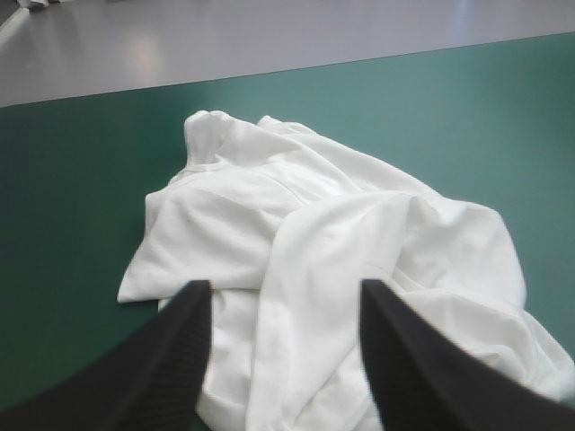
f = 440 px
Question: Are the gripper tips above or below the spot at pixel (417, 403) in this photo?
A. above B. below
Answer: A

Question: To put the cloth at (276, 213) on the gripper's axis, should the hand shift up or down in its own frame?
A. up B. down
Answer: B

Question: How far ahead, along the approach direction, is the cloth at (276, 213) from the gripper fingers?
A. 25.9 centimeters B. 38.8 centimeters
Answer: A

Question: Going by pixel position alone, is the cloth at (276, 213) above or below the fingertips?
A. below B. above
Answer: B

